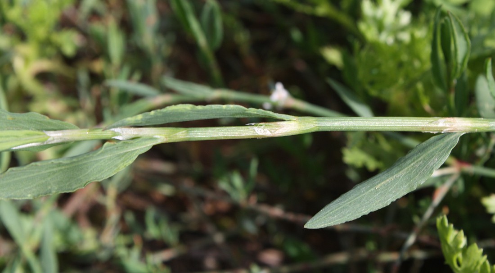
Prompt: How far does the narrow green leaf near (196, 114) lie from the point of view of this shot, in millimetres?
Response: 84 mm

